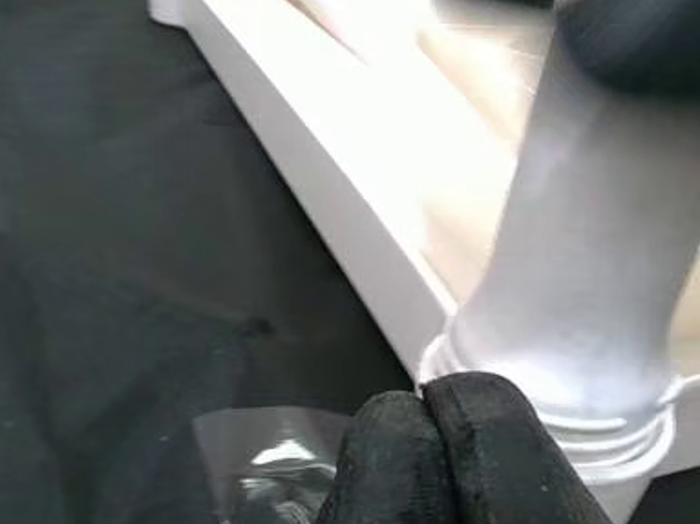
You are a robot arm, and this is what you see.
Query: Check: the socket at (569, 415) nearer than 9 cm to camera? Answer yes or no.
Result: No
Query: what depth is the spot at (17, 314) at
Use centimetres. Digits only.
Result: 21.9
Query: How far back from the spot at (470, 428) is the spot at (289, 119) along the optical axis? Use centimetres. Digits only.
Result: 19.3
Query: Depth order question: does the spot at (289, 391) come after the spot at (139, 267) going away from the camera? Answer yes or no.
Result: No
